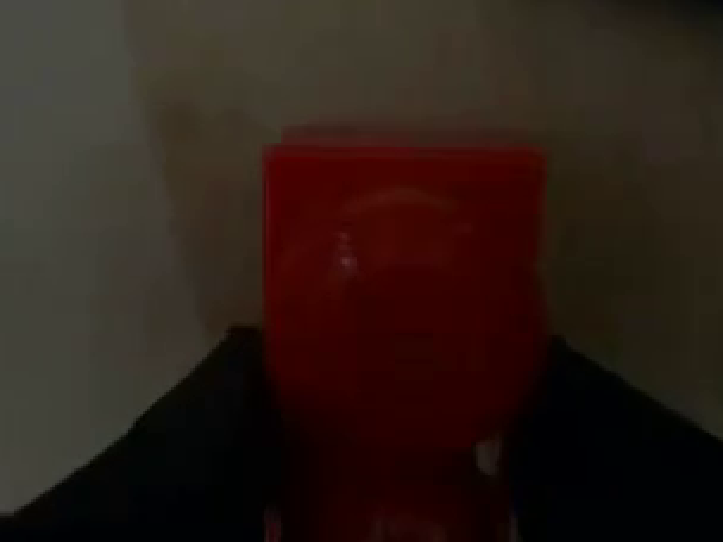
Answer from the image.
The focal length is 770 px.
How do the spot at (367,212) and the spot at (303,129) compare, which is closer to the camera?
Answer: spot at (367,212)
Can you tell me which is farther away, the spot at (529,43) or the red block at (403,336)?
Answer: spot at (529,43)
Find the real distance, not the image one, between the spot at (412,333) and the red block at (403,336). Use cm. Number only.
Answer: 0.1
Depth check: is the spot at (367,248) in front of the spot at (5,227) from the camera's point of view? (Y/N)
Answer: Y
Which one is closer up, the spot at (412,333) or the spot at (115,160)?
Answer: spot at (412,333)
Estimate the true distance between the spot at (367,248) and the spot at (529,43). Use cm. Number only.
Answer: 4.5
